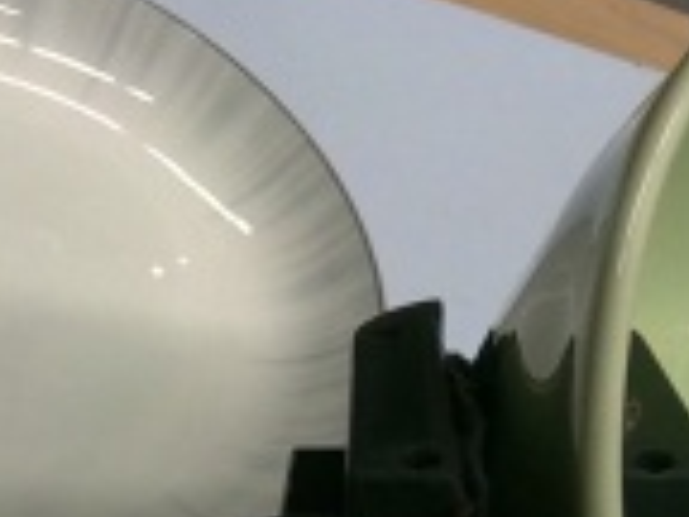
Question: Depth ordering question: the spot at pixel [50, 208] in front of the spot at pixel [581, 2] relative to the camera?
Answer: Yep

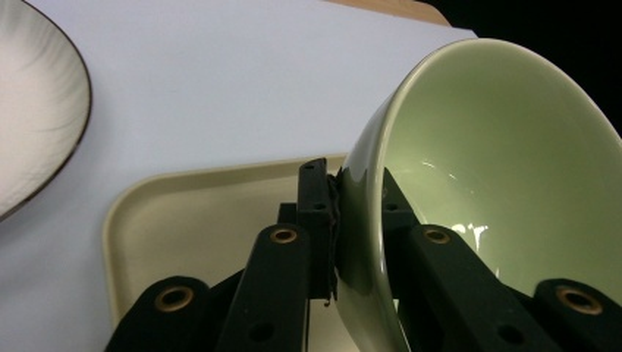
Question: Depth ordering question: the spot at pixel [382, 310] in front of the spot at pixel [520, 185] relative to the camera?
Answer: Yep

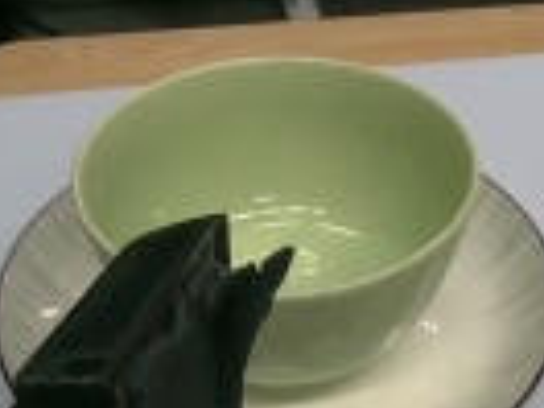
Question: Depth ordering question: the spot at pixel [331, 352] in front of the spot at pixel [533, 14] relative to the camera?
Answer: Yep

